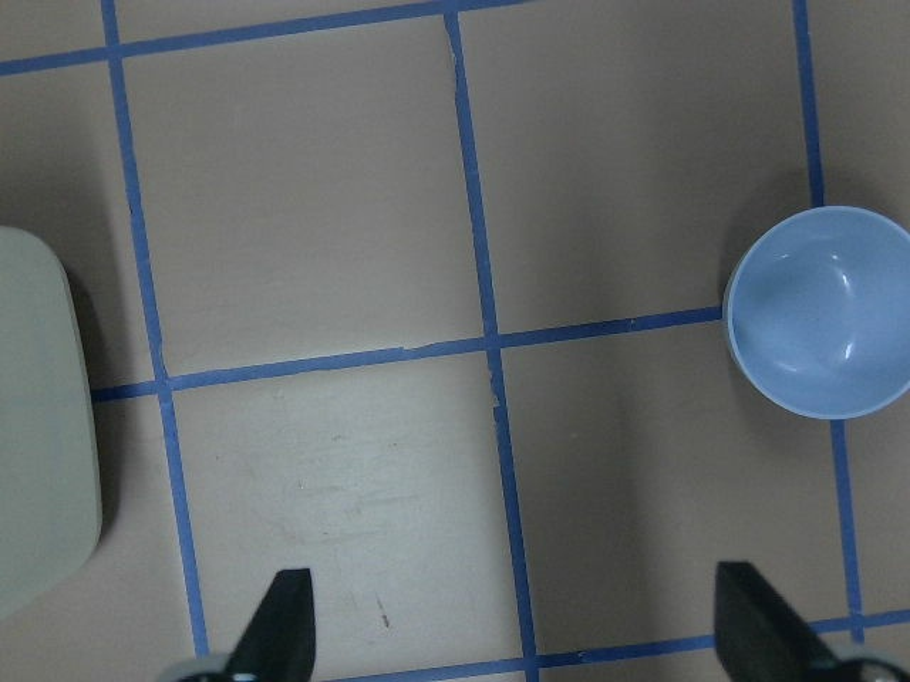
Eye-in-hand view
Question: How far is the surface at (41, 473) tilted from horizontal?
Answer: Approximately 13 deg.

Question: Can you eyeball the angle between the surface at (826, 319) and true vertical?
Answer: Approximately 88 deg.

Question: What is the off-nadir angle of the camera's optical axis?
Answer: Approximately 3 deg.

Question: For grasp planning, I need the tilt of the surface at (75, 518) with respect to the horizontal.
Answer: Approximately 78 deg.

